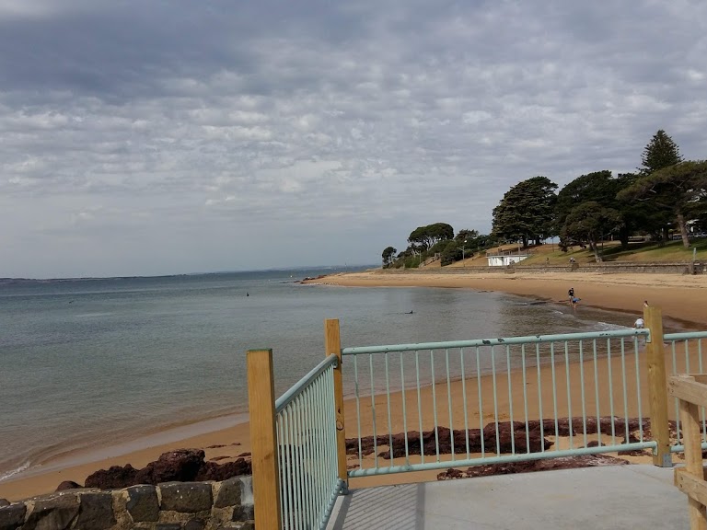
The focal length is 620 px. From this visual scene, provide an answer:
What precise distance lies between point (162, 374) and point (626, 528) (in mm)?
17003

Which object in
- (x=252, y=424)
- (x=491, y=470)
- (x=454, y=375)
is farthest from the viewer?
(x=454, y=375)

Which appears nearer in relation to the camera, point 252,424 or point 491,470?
point 252,424

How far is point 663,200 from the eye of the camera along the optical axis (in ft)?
182

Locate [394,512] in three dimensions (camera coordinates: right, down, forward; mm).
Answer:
(272, 1672, 4192)

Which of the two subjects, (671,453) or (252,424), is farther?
(671,453)

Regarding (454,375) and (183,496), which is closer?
(183,496)

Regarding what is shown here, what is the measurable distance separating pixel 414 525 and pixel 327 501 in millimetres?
589

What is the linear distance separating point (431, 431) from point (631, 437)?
2829 millimetres

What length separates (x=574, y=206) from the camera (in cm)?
7547

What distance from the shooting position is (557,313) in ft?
107

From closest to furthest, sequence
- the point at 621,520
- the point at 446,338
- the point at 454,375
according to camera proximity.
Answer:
the point at 621,520
the point at 454,375
the point at 446,338

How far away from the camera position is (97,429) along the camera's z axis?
12.3 metres

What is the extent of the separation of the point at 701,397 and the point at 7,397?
58.4ft

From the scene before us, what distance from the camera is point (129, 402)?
14.8 metres

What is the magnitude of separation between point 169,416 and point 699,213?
51.0m

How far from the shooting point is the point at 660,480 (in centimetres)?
478

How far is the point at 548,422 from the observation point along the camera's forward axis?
374 inches

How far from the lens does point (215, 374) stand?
18.4 metres

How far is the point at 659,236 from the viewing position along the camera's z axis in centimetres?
6640

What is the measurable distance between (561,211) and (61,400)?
7387cm

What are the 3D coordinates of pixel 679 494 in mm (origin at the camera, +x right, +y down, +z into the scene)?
(2258, 1598, 4457)

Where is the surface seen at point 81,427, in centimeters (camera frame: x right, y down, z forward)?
(-572, 342, 1255)
